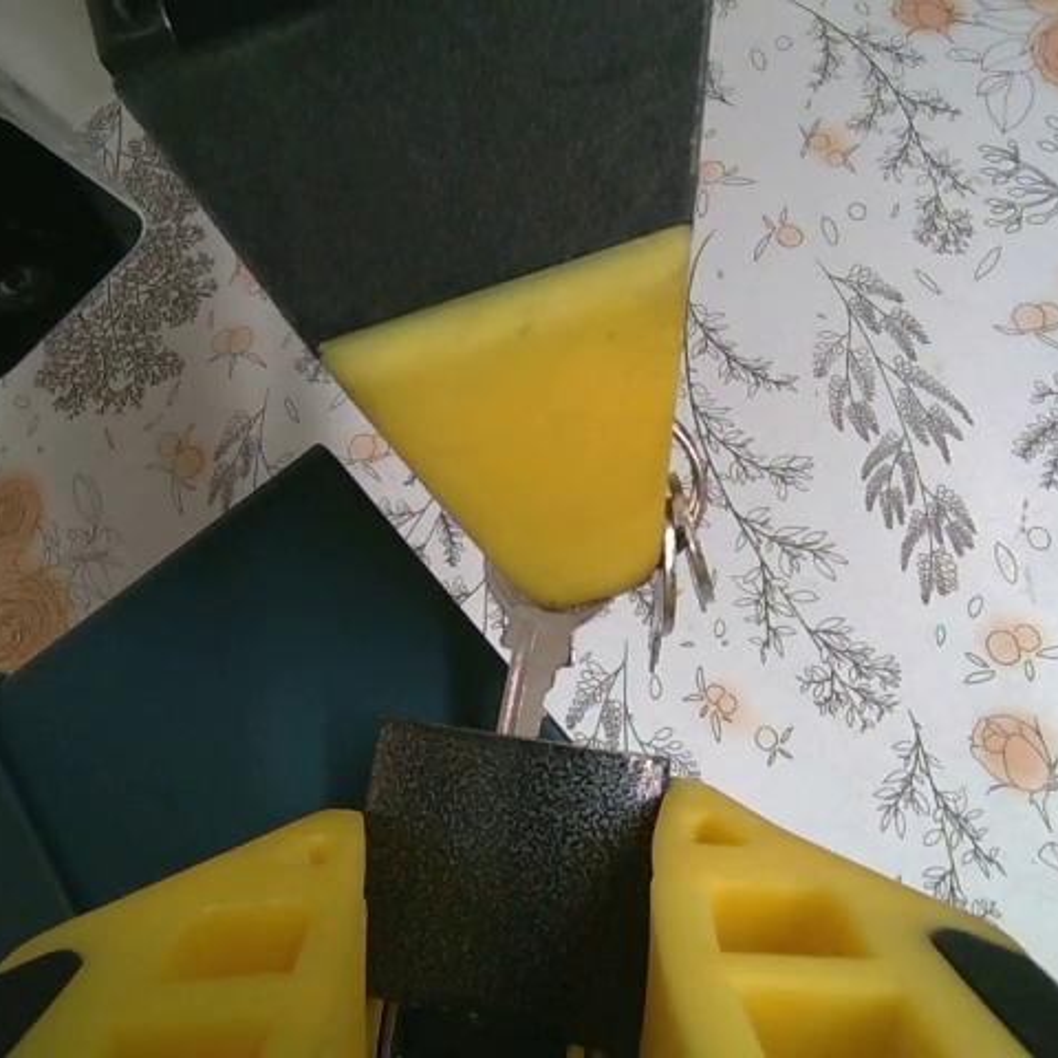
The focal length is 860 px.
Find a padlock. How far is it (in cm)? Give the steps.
Position in the image: (516, 869)
Edge pixels: (489, 1012), (528, 742)
Apparent size = √((528 - 489)² + (1012 - 742)²) = 273 px
True size ≈ 2.6 cm
Distance from the camera = focal length × true size / apparent size = 860 × 2.6 / 273 = 8.2 cm
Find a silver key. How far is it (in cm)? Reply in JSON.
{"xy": [532, 657], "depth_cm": 9.6}
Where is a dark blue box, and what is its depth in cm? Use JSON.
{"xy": [192, 706], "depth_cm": 11.4}
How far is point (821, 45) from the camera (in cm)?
29.9
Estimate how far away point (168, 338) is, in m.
0.30
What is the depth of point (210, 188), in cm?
7.7
